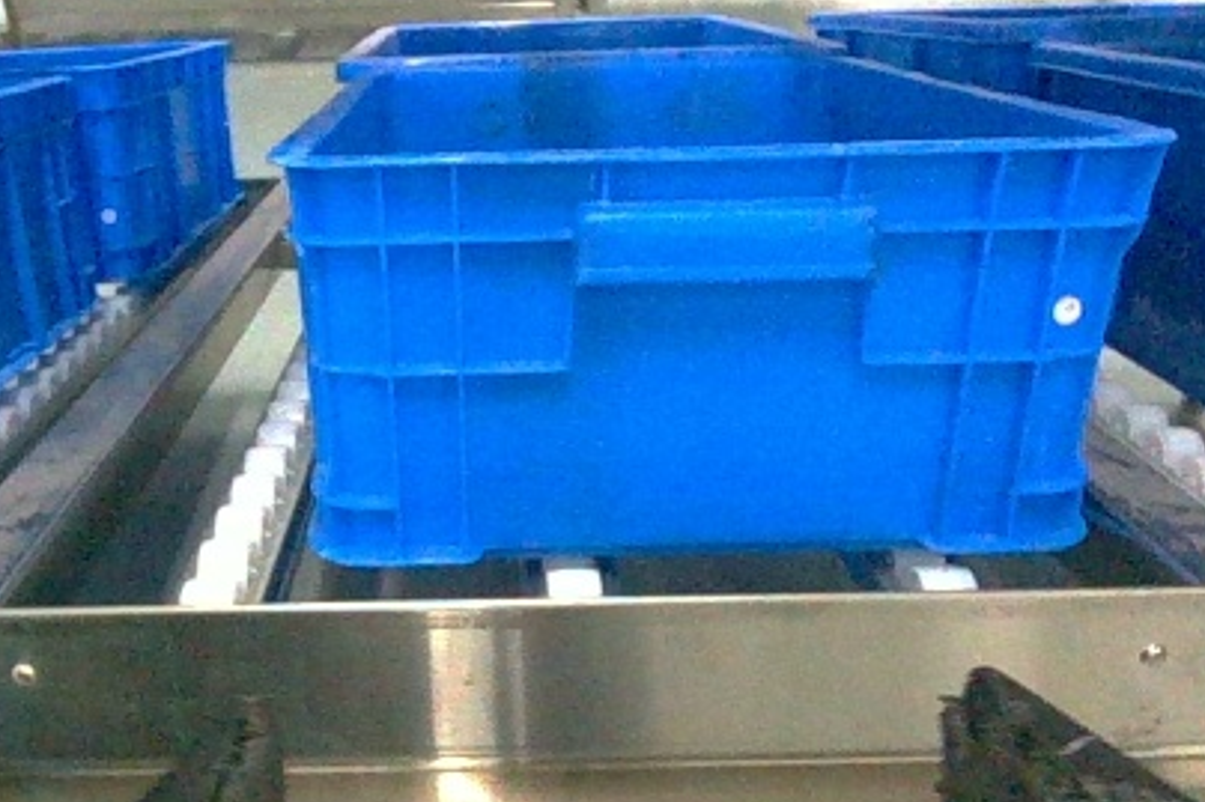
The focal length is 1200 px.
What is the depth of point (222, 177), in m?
1.167
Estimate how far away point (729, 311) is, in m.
0.432
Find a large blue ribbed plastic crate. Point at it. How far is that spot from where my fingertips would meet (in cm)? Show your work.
Where the fingertips would meet: pixel (564, 781), depth ≈ 10.1 cm
Large blue ribbed plastic crate: pixel (756, 293), depth ≈ 42.9 cm
Ahead = object depth − fingertip depth = 42.9 − 10.1 = 32.8 cm
Right of the fingertips ≈ 9.8 cm
Down from the fingertips ≈ -10.2 cm
Total distance = √(ahead² + right² + down²) = √(32.8² + 9.8² + (-10.2)²) = 35.7 cm
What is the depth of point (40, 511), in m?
0.548
